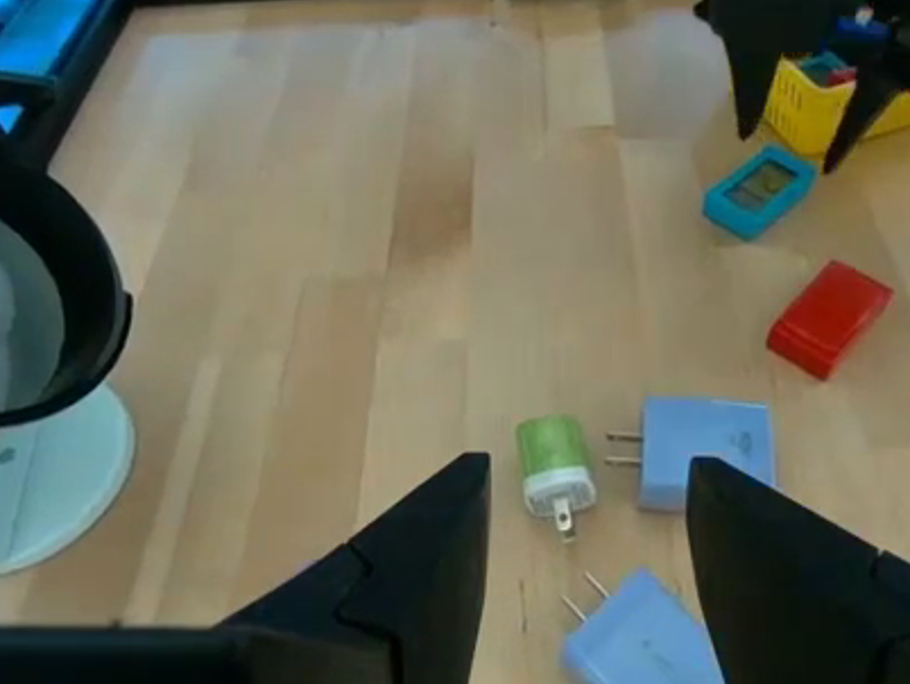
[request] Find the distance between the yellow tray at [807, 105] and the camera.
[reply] Maybe 41.9 cm.
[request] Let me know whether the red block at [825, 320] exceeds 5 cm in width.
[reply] no
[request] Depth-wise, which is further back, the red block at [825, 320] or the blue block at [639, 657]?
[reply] Probably the red block.
